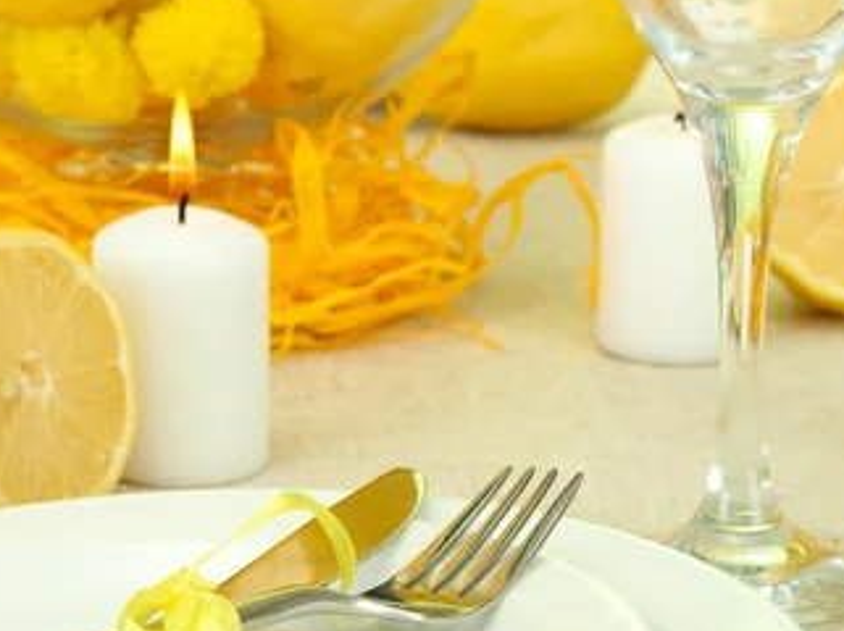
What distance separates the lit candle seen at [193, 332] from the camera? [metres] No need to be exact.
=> about 0.86 m
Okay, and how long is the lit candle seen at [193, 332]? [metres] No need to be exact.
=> about 0.09 m
